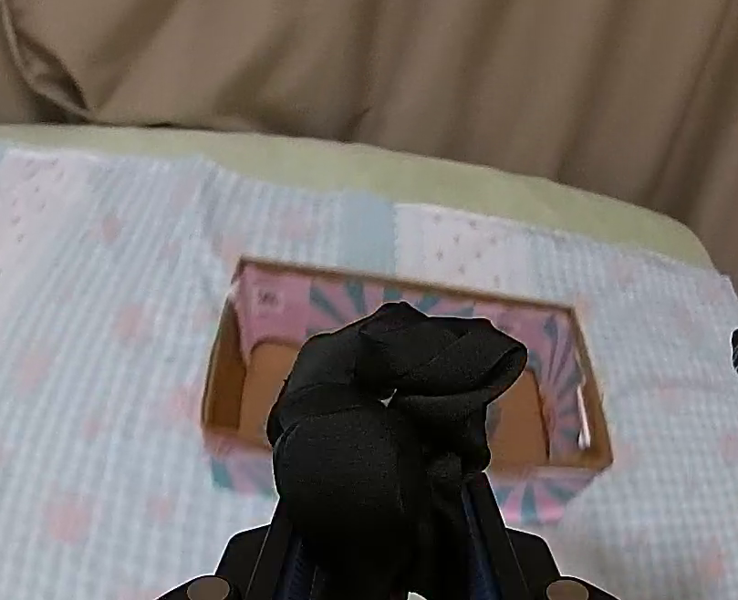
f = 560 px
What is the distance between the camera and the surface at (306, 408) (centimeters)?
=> That's 10.8 cm.
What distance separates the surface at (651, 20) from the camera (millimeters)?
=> It's about 696 mm away.
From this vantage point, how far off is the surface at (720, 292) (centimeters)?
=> Looks like 73.1 cm.
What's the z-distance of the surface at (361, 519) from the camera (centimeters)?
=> The surface at (361, 519) sits about 9.6 cm away.
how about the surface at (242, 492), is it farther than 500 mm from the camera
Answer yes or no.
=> no
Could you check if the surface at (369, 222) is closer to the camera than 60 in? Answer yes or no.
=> yes
